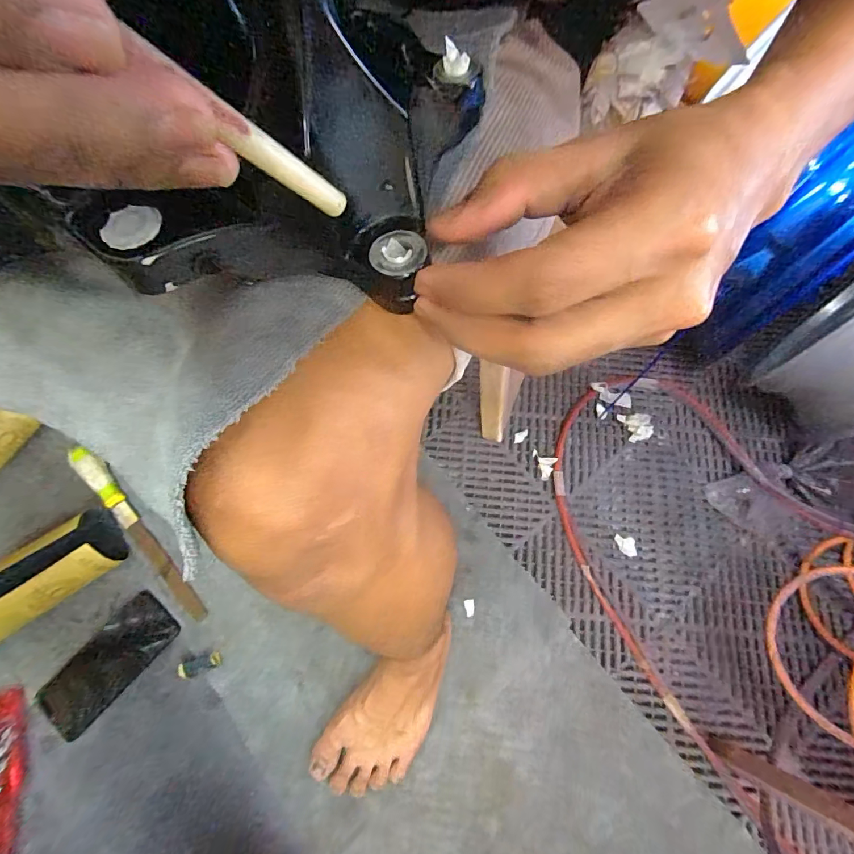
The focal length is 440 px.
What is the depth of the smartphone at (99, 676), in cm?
56.1
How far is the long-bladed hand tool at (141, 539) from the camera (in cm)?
60.2
